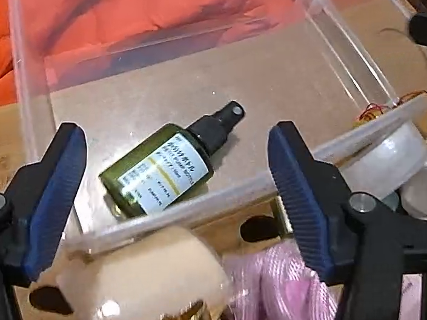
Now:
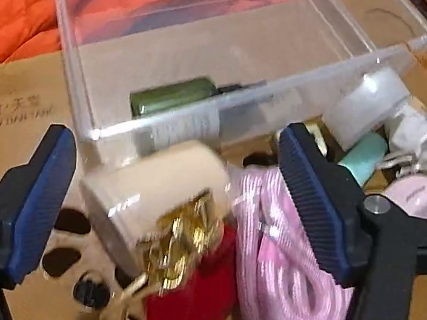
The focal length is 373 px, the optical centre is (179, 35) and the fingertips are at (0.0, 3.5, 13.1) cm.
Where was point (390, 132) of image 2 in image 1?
[405, 190]
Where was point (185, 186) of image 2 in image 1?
[174, 291]
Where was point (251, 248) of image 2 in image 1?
out of view
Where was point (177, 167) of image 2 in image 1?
[165, 269]
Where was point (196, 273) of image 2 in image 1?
out of view
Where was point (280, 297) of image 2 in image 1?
out of view
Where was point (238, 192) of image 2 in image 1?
[236, 289]
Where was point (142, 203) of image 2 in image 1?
[125, 315]
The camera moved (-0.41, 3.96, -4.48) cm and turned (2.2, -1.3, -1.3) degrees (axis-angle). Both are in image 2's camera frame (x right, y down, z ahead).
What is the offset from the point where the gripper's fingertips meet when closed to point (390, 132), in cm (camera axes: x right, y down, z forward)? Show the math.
Match in image 1: (405, 190)
Lens distortion: too large to triangulate
Depth by eye ≈ 23.9 cm
Right of the camera ≈ 15.8 cm
Down from the camera ≈ 7.3 cm
From the fingertips = (right, down, depth) - fingertips = (15.8, 7.3, 23.9) - (0.0, 3.5, 13.1) = (15.8, 3.8, 10.8) cm
If I closed now, would that point be between the fingertips? no
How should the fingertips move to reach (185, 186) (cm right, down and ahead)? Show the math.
Match in image 1: (174, 291)
Lens distortion: too large to triangulate
Depth by eye ≈ 17.2 cm
Right of the camera ≈ 0.3 cm
Down from the camera ≈ 7.4 cm
From the fingertips = (right, down, depth) - fingertips = (0.3, 7.4, 17.2) - (0.0, 3.5, 13.1) = (0.3, 3.9, 4.1) cm
If I closed now, would that point be between the fingertips? no
